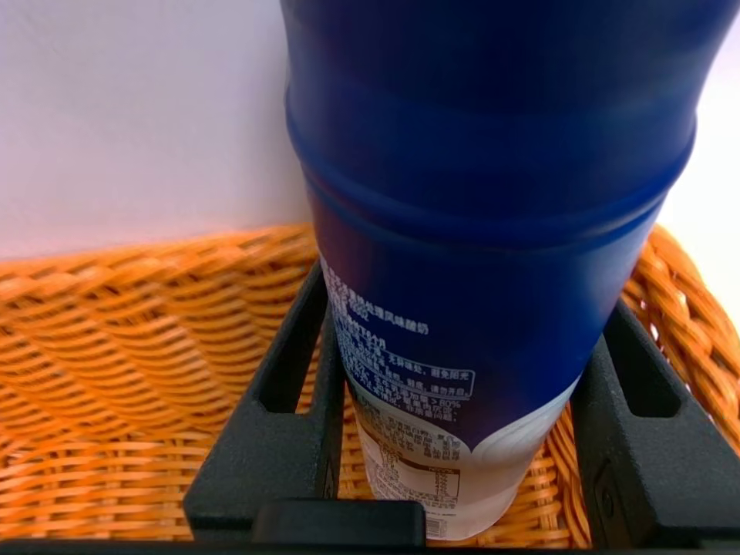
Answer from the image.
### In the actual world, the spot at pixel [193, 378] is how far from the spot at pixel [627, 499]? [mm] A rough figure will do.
About 157 mm

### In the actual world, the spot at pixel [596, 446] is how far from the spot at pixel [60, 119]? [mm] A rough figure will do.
About 135 mm

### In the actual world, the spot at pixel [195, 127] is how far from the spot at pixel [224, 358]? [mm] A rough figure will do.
About 87 mm

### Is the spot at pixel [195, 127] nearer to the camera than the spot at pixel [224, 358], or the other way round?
The spot at pixel [195, 127]

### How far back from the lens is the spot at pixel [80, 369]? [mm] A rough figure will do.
About 185 mm

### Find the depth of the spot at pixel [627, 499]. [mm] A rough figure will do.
About 70 mm

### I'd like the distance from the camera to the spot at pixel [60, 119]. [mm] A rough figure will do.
About 122 mm

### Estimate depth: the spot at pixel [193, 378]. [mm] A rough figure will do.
About 189 mm

